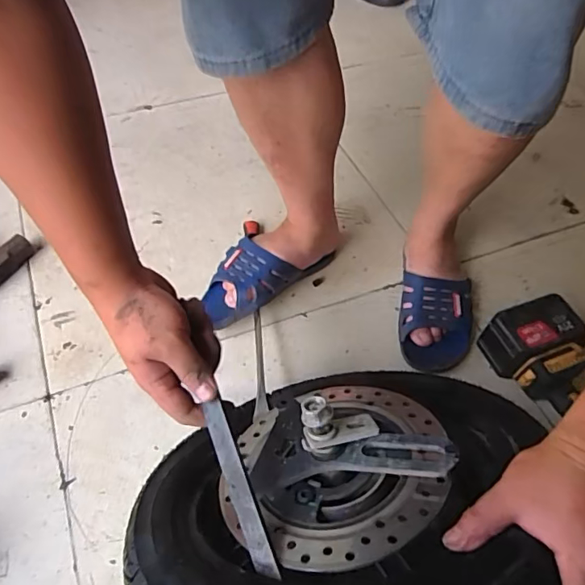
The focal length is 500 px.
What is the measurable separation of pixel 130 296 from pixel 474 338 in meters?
0.515

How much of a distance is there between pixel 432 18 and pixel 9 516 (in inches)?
26.73

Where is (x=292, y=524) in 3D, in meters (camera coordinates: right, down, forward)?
(0.000, 0.177, 0.373)

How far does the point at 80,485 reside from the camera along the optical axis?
22.47 inches

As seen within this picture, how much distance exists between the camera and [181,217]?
847 millimetres

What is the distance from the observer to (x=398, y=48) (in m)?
1.322

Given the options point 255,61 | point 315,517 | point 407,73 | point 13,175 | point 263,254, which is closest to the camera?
point 13,175

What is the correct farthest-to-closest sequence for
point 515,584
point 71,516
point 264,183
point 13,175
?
point 264,183 → point 71,516 → point 13,175 → point 515,584

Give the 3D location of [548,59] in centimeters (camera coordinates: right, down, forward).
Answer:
(19.0, -17.3, 38.5)

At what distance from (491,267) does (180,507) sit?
23.70 inches

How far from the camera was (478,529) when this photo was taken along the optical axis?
0.335 m

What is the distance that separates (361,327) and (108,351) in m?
0.363

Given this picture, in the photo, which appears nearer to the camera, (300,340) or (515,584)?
(515,584)

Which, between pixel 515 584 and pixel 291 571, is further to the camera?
pixel 291 571

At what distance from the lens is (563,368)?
63.5cm

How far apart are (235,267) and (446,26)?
0.396 meters

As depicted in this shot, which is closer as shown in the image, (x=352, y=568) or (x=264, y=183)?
(x=352, y=568)

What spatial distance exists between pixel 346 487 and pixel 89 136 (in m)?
0.333

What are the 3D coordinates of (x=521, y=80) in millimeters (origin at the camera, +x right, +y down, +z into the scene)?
(176, -163, 397)

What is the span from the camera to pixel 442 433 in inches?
16.61

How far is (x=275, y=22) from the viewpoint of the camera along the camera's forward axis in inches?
17.07

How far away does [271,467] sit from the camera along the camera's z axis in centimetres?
41.1

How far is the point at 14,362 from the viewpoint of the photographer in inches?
26.28
